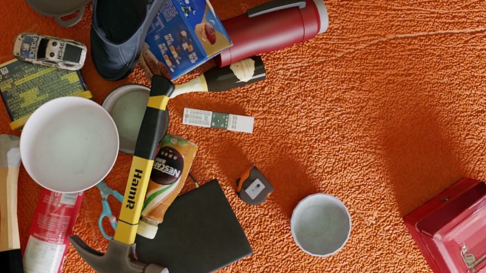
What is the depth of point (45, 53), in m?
0.78
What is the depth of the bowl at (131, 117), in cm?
85.9
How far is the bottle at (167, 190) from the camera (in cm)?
83.4
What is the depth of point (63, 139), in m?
0.76
